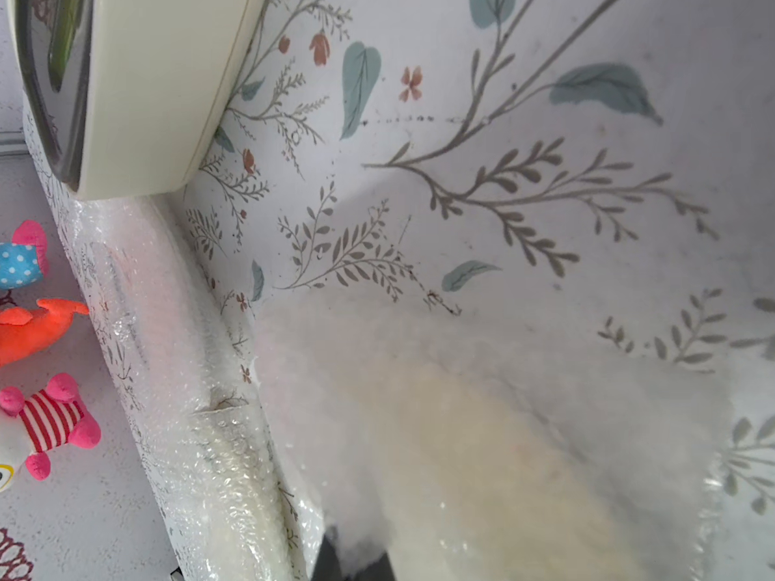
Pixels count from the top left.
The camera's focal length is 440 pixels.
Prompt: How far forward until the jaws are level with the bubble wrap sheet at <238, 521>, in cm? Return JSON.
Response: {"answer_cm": 14}

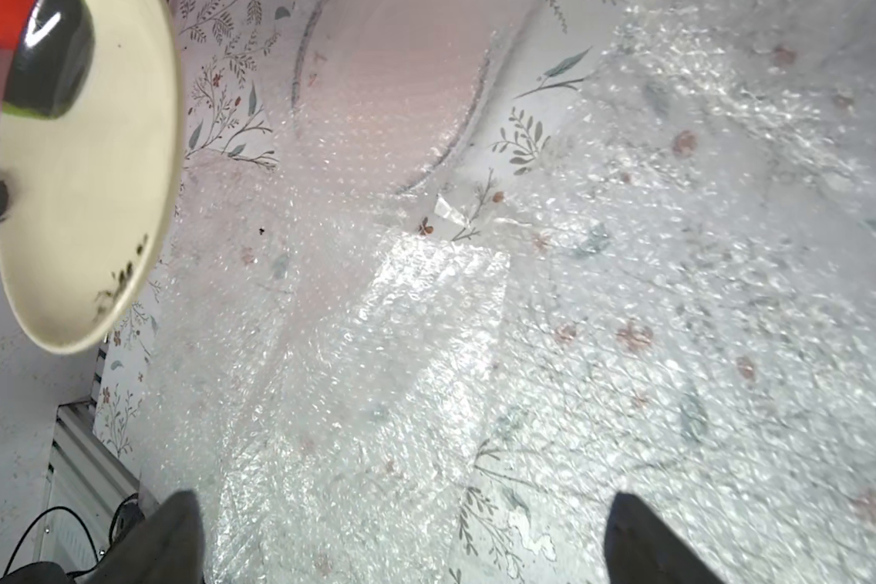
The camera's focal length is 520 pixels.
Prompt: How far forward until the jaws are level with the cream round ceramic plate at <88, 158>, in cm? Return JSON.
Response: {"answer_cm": 16}

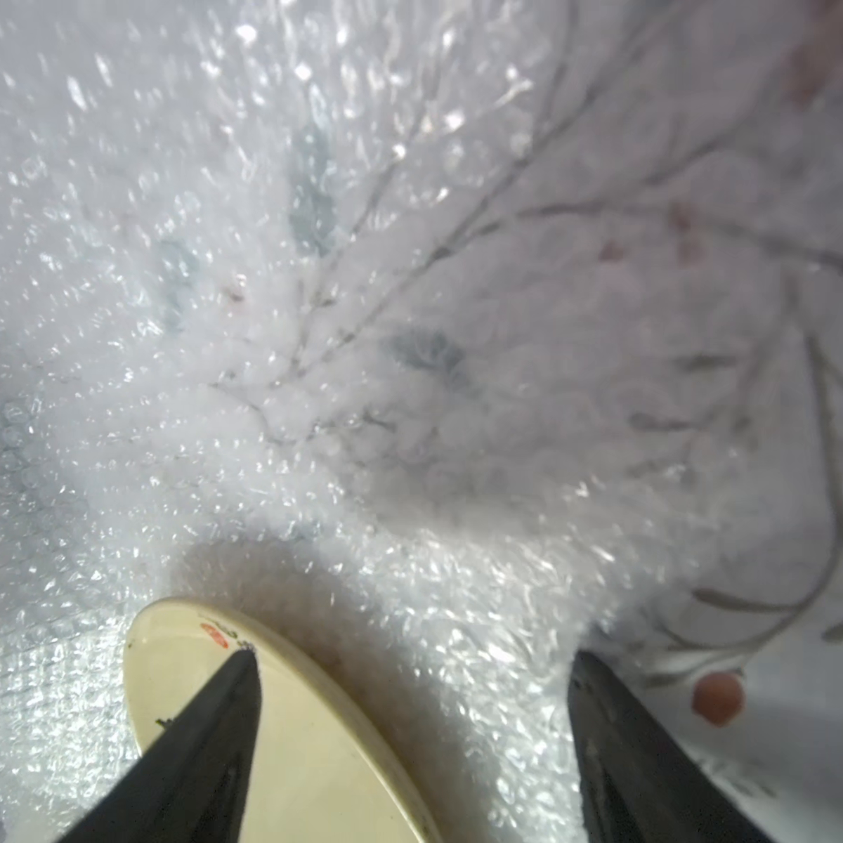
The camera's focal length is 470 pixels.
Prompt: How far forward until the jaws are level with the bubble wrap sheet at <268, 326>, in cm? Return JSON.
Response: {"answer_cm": 6}

